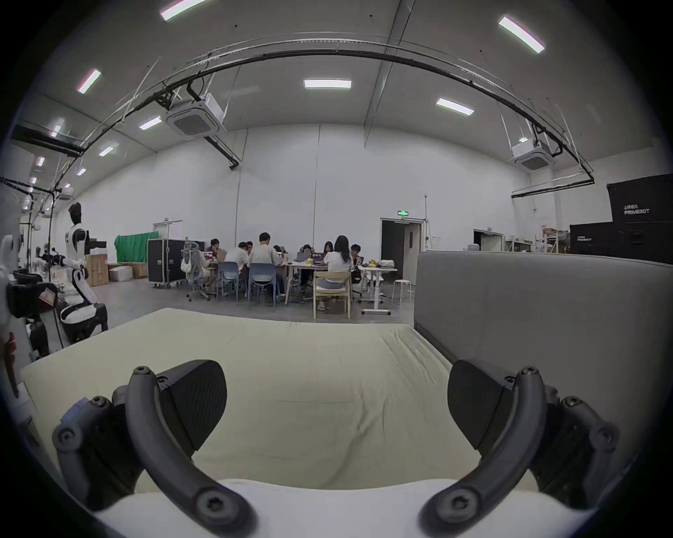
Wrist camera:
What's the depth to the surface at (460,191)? 19.9 feet
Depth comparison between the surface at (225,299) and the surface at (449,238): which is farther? the surface at (449,238)
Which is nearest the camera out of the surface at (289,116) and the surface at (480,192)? the surface at (289,116)
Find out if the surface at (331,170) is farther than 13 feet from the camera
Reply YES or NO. YES
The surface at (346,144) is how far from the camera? 19.1 feet
